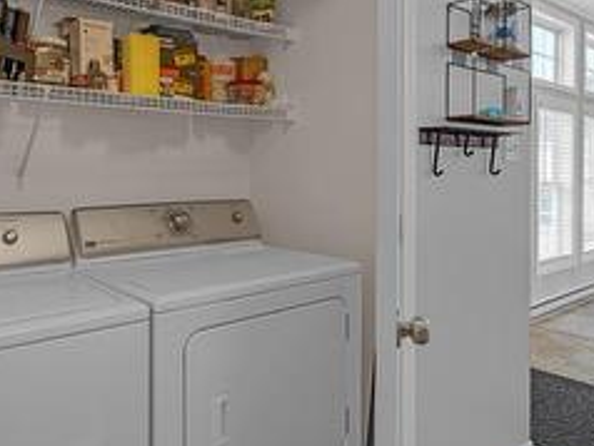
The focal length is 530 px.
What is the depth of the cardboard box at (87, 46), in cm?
174.4
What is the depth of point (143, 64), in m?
1.838
